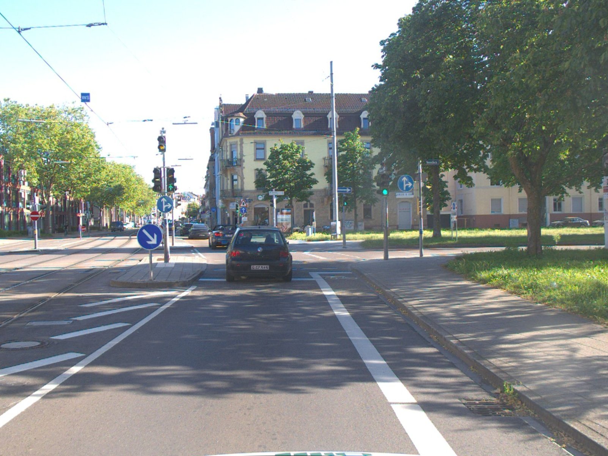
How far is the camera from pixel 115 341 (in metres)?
7.81

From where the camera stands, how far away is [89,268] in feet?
65.8

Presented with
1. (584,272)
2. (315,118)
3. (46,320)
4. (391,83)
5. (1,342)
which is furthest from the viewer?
(315,118)

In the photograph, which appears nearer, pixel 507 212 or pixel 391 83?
pixel 391 83

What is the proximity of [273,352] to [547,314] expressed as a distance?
437cm

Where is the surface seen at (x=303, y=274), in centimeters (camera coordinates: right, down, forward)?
(-3, 127, 1769)

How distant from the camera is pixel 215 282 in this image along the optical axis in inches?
601

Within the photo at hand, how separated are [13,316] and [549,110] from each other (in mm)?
9793

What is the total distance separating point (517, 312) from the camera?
30.8 feet

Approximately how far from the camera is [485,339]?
766 cm

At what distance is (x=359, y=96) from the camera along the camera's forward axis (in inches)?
3110

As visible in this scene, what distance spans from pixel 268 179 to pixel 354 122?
12.7 m

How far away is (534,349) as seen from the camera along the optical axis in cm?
704

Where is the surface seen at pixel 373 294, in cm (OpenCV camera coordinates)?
(146, 135, 1301)

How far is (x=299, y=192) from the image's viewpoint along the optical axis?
5980 centimetres

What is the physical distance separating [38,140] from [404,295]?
71778 mm

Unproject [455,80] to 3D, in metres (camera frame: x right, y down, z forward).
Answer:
(3.91, -3.64, 15.95)

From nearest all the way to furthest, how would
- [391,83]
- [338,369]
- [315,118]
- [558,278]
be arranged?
1. [338,369]
2. [558,278]
3. [391,83]
4. [315,118]

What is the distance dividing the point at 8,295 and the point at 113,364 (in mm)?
7572

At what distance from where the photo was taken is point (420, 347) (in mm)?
7682

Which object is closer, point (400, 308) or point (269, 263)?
point (400, 308)

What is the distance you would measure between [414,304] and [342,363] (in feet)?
14.2

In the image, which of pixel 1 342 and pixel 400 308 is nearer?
pixel 1 342
